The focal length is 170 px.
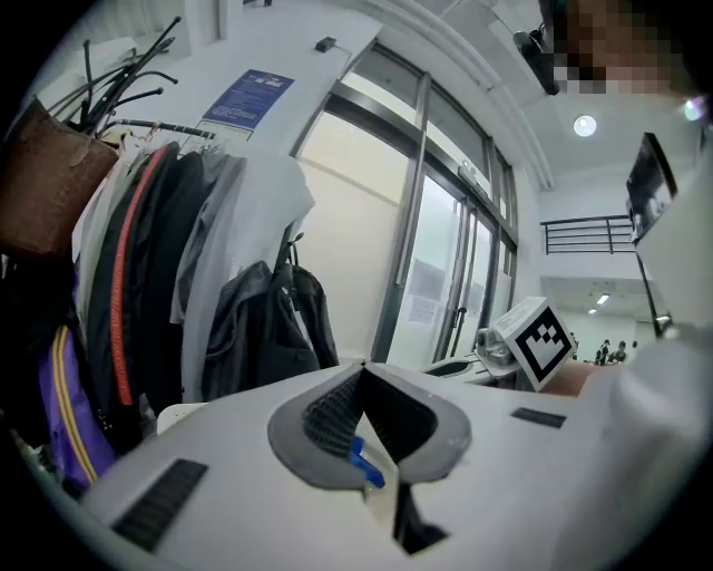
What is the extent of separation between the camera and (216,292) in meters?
0.327

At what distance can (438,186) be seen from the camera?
1.471 meters

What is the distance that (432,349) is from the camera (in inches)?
60.43

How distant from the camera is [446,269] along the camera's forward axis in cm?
152.8

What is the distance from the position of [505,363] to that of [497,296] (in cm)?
278.0

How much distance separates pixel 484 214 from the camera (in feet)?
5.986

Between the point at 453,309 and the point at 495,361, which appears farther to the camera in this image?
the point at 453,309

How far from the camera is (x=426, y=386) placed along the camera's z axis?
0.071 metres

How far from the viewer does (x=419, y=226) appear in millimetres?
1356

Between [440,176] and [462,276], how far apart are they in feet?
3.423

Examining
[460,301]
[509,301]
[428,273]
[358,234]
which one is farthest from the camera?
[509,301]

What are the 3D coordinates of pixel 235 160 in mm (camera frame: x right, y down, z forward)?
(-316, -310, 314)

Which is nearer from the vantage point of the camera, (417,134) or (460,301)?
(417,134)

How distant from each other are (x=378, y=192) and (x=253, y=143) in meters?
0.912

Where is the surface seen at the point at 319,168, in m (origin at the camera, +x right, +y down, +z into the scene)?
(-0.277, -0.773, 1.013)

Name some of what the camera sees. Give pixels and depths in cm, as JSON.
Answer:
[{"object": "backpack", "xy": [269, 325], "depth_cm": 37.1}]

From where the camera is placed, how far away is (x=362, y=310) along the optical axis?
1.183 metres

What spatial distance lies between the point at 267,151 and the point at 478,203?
223.4 cm
